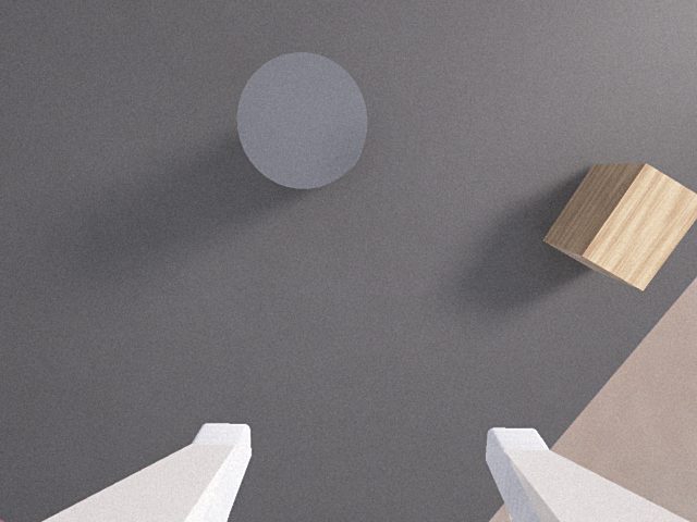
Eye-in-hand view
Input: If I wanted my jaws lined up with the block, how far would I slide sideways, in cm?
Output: right by 10.9
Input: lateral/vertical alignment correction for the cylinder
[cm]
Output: left by 2.0 / up by 6.3
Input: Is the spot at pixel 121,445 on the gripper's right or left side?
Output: left
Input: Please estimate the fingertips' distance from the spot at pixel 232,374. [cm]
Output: 17.7
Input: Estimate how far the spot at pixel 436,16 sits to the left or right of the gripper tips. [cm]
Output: right by 3.4
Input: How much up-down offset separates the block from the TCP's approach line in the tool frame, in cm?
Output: up by 2.7
